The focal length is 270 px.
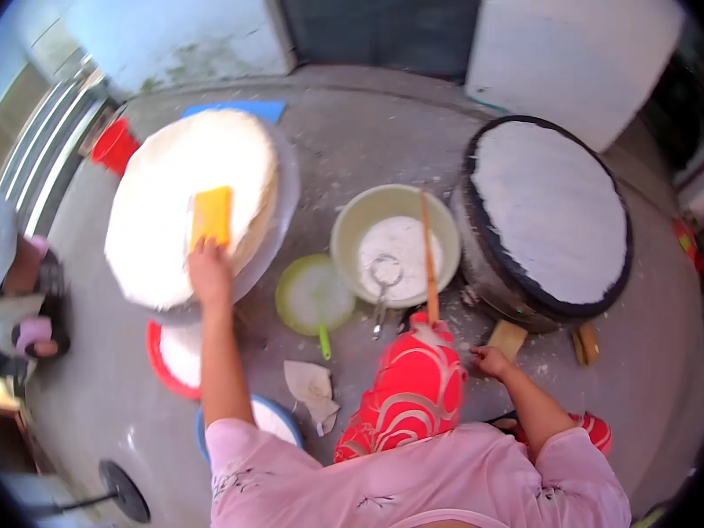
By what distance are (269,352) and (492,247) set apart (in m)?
0.67

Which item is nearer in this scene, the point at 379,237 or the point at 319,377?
the point at 319,377

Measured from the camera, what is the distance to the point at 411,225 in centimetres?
83.6

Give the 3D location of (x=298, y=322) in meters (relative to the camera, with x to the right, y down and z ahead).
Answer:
(-0.148, 0.161, 0.727)

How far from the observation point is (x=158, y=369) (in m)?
0.69

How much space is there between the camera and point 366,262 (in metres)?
0.81

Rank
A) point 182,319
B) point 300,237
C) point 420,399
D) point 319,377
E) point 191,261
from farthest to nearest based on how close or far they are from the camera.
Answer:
1. point 300,237
2. point 319,377
3. point 182,319
4. point 191,261
5. point 420,399

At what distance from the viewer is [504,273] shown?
0.51 m

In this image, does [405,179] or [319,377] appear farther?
[405,179]

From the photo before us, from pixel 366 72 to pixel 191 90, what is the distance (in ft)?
3.65

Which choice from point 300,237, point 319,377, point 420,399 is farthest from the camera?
point 300,237

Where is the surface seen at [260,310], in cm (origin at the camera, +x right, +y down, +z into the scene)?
(-28.2, 14.5, 79.7)

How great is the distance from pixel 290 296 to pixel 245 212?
1.050 ft

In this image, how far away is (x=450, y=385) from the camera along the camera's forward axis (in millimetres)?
318

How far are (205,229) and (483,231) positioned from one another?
584mm

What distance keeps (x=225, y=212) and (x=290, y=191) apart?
0.492ft

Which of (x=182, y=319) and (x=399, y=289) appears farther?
(x=399, y=289)

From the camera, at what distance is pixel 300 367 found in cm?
75.5

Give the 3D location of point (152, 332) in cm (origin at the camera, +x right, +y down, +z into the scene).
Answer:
(-66.5, 24.2, 70.9)

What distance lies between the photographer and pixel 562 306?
46.5cm

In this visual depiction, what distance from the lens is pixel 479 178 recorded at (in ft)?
1.83

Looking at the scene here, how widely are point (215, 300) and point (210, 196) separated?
265mm

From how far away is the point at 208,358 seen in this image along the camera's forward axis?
35.3cm
